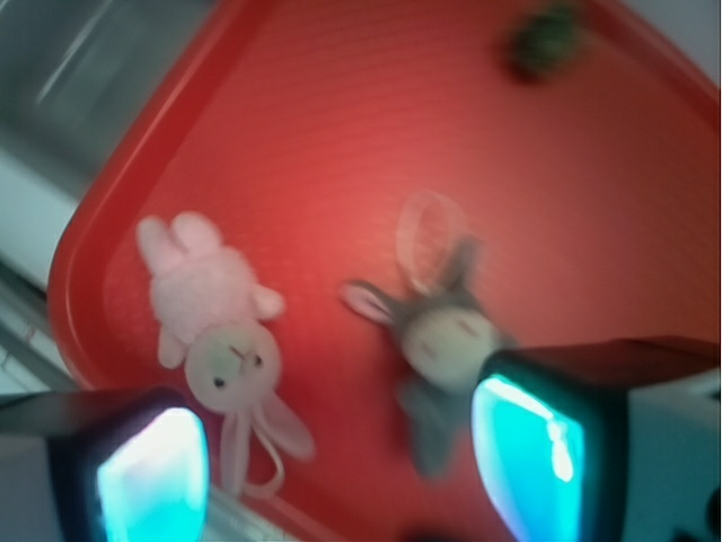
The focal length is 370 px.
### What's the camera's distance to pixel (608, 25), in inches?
About 6.6 inches from the camera.

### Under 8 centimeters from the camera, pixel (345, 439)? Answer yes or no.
no

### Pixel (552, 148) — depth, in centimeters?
16.7 centimeters.

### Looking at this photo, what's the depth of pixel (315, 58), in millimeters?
Roughly 169 millimeters.

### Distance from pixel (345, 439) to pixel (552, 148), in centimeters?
~16.1 centimeters

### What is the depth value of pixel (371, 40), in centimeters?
Maybe 17.0 centimeters.

